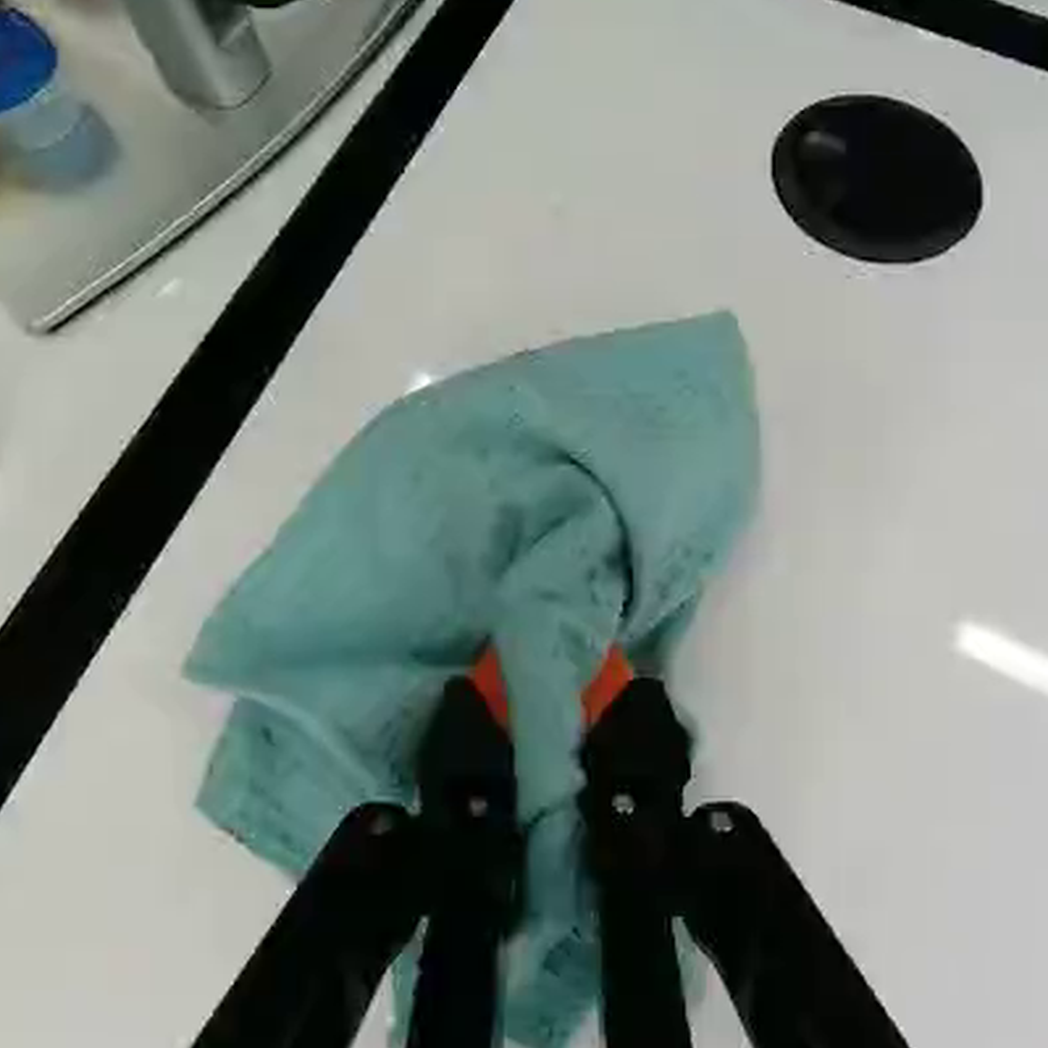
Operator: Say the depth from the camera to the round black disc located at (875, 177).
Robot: approx. 26.4 centimeters
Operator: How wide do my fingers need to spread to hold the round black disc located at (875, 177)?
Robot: approx. 8.8 centimeters
